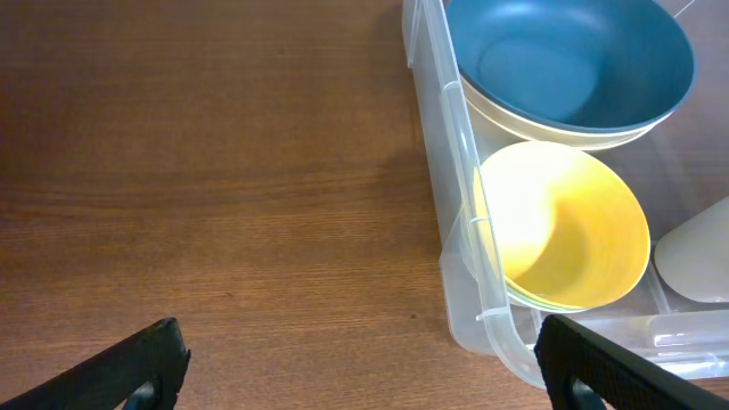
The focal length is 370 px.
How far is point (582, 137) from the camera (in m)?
0.268
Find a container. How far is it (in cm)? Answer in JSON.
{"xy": [672, 165], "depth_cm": 35.1}
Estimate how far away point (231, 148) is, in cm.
33.8
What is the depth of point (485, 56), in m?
0.359
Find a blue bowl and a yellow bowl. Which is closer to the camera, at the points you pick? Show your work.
Blue bowl: pixel (581, 63), depth ~ 36.2 cm
Yellow bowl: pixel (567, 218), depth ~ 29.9 cm
Comparison: 29.9 < 36.2
Closer: yellow bowl
